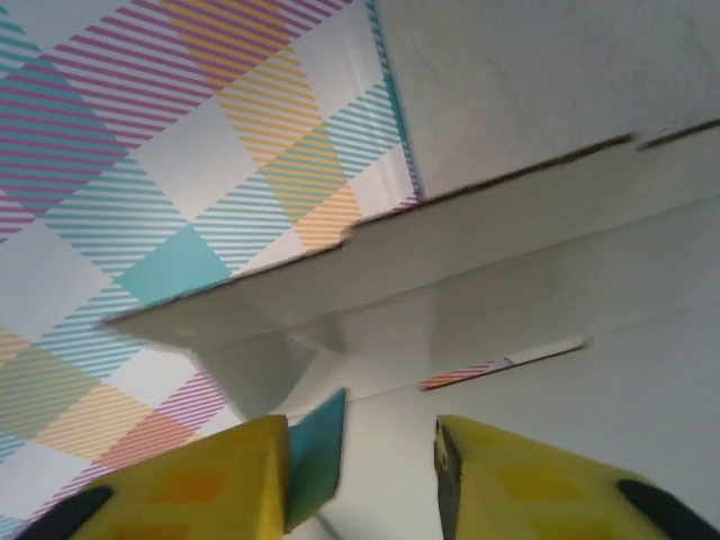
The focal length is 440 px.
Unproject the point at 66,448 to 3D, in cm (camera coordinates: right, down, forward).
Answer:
(-31.7, 19.4, 48.1)

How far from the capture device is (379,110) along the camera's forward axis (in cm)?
50.7

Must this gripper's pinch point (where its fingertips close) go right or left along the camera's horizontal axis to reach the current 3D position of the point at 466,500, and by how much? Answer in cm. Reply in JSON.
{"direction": "right", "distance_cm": 1.7}

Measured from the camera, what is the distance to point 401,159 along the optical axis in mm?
571

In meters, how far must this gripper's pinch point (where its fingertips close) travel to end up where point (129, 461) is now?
0.577

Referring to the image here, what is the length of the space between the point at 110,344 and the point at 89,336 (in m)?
0.025

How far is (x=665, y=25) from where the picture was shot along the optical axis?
0.766 ft

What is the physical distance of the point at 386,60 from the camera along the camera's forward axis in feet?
1.528

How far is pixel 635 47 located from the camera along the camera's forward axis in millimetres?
253

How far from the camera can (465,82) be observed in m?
0.380

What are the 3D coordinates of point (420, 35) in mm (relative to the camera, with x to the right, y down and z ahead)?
(57, -206, 383)

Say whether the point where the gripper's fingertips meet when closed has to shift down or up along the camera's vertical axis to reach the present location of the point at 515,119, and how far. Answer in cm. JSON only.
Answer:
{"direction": "up", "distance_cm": 16.0}

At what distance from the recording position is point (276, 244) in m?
0.518

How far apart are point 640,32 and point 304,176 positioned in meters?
0.329

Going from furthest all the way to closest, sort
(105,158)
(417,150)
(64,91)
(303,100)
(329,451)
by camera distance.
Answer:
(417,150) > (303,100) > (105,158) > (64,91) > (329,451)

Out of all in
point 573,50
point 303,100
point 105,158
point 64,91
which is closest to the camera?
point 573,50

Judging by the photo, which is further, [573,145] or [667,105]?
[573,145]

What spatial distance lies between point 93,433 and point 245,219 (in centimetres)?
29.8

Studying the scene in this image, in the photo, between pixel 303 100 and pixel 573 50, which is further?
pixel 303 100

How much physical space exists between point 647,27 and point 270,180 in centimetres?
33.9

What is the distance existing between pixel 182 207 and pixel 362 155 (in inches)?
8.60

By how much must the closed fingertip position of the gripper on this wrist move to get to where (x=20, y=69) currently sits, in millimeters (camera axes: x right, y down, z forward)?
(-229, -173, 205)

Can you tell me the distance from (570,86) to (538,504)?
0.314 m

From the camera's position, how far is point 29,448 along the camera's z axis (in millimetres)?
453

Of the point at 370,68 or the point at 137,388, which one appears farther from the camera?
the point at 137,388

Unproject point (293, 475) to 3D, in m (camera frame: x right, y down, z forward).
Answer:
(-0.011, 0.037, 0.080)

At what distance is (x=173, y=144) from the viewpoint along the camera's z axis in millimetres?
386
